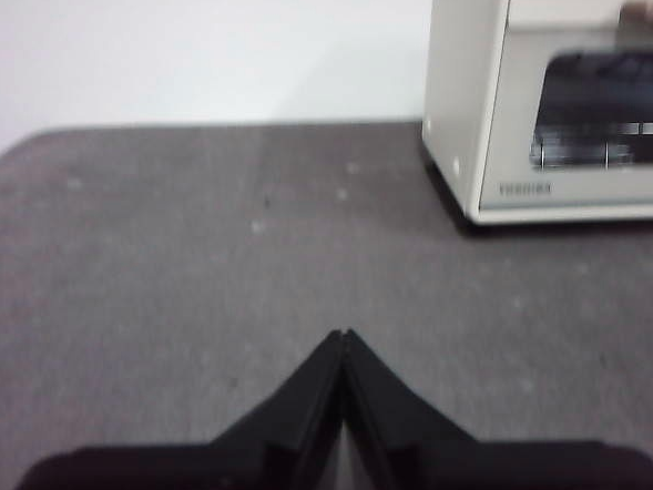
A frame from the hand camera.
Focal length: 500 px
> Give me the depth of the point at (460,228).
Around 44.0 centimeters
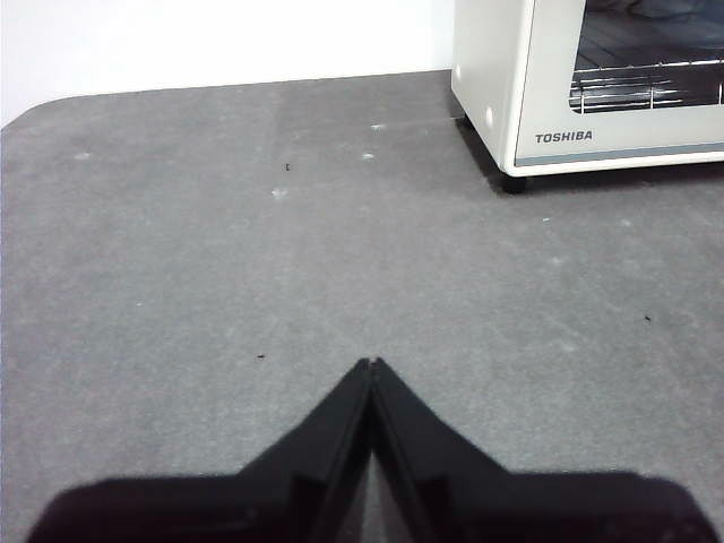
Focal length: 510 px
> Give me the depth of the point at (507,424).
Around 23.8 centimeters
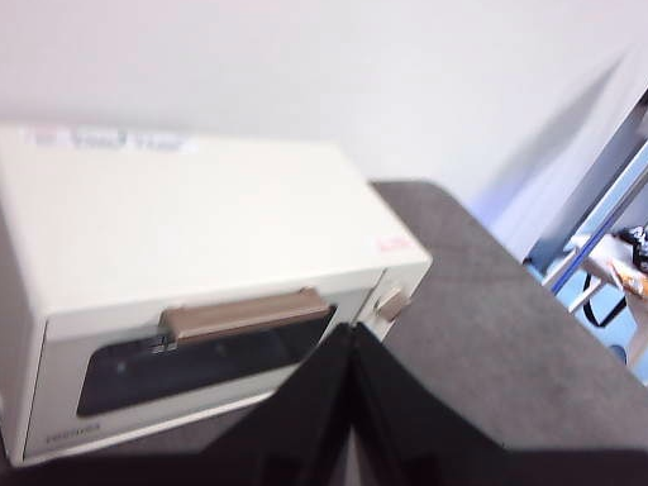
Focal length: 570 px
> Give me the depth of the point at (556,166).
Around 137.4 centimeters
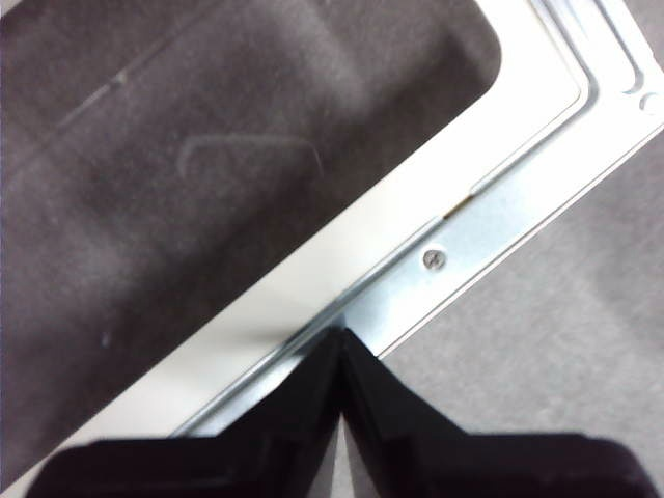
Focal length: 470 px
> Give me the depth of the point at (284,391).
Around 9.4 centimeters
